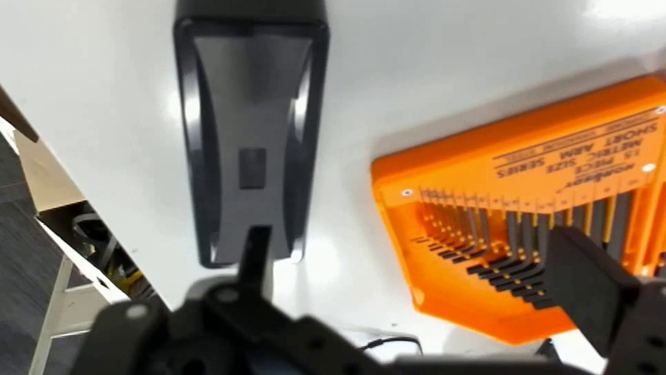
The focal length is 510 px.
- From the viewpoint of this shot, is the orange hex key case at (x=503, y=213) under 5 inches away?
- no
